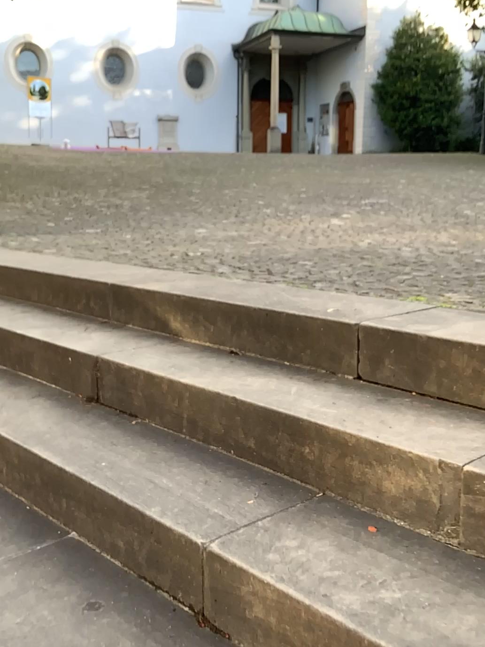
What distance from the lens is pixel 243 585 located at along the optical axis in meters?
1.32

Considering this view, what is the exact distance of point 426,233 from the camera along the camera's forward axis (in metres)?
4.58

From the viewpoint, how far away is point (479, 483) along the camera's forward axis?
1.34m

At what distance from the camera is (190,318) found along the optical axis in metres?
2.43

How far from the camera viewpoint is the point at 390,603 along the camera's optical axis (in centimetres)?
120

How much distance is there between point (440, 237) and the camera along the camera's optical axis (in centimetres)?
448

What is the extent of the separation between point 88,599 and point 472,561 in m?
0.72

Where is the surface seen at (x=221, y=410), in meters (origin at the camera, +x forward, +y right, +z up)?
(1.84, -0.05, -0.21)

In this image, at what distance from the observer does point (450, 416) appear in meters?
1.66

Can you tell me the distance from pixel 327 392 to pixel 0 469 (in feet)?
2.97

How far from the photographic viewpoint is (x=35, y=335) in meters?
2.54

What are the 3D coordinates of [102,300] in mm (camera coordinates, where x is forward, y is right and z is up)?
(2854, -532, 86)

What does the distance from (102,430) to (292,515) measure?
704 mm

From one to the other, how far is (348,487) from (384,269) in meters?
2.36

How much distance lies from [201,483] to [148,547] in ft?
0.64

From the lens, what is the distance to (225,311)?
2313 millimetres

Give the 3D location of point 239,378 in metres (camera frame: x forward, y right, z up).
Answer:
(1.94, -0.01, -0.14)
